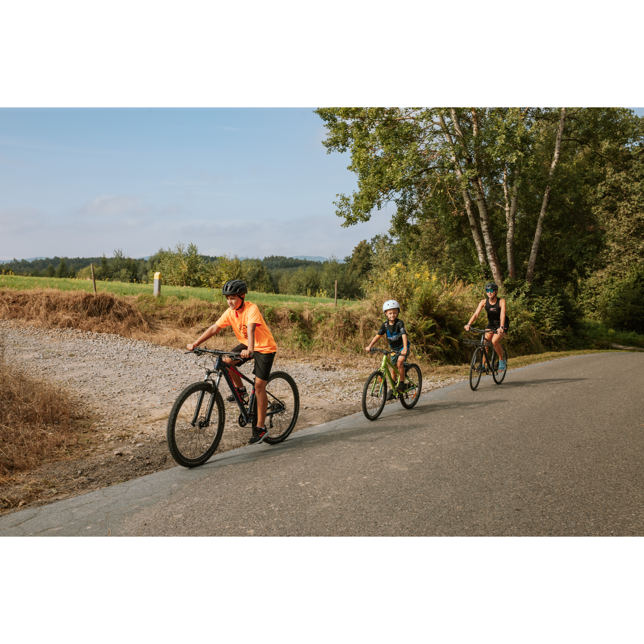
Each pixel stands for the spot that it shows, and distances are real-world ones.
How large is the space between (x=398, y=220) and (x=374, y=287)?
870cm

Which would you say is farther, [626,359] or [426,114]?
[426,114]

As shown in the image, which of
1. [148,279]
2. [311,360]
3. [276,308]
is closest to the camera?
[311,360]

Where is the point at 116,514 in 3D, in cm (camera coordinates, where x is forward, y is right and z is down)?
(405, -177, 165)

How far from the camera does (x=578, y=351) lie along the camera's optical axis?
21.2 metres

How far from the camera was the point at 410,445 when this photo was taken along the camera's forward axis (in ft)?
19.5

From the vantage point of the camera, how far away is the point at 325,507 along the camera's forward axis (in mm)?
4078

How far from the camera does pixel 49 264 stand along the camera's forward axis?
79.7m

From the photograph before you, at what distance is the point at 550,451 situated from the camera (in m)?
5.66

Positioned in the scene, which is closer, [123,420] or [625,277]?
[123,420]

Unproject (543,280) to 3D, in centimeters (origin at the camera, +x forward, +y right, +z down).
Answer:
(2797, 1315, -248)

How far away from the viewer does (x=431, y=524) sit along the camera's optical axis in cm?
375

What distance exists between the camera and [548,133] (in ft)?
96.0

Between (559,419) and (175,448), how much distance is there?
223 inches

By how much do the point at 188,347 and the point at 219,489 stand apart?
5.02ft

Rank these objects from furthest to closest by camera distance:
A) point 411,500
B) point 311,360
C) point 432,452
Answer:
point 311,360 → point 432,452 → point 411,500

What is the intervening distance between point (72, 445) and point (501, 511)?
16.9 feet

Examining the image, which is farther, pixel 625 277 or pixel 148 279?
pixel 148 279

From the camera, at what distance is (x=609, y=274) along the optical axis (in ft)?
113

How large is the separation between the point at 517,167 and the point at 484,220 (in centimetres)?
342

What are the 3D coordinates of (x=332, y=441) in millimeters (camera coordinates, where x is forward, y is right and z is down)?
(6207, 144, 1571)

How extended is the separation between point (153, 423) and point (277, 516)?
4.03 meters

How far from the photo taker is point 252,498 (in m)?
4.29
